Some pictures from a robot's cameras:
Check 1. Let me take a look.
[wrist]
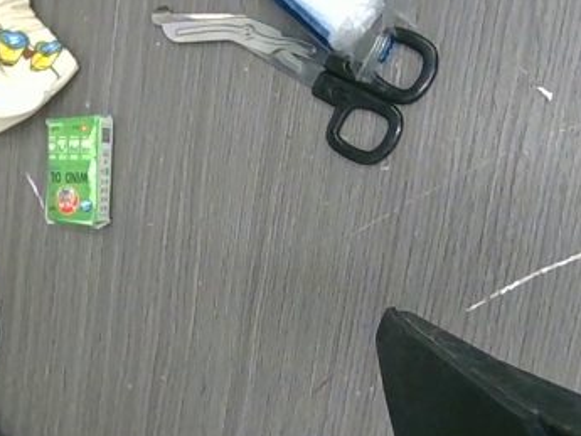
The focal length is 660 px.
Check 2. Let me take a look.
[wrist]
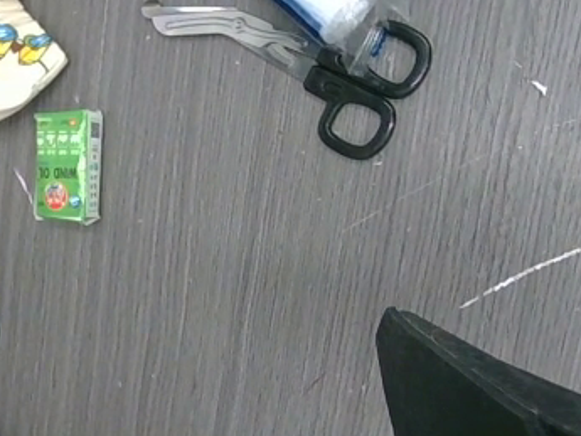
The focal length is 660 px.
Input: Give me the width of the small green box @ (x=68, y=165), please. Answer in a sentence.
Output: I'd say 3.5 cm.
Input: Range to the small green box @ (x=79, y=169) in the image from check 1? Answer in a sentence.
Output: It's about 35.6 cm away.
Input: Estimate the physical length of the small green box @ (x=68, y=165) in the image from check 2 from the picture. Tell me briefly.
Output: close to 5.8 cm
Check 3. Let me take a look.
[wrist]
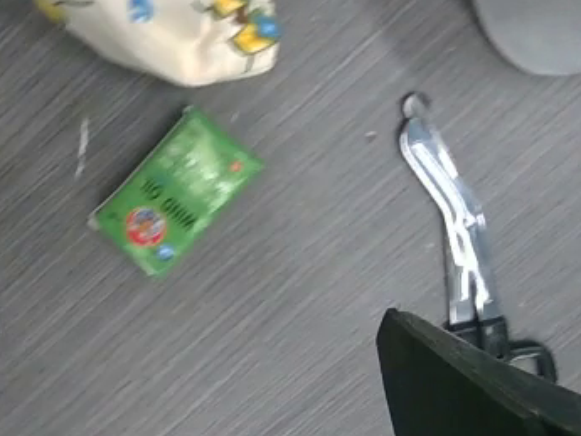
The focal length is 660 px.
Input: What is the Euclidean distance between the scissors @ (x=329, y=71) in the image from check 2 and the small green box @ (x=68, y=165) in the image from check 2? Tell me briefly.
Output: Roughly 14.2 cm in a straight line.
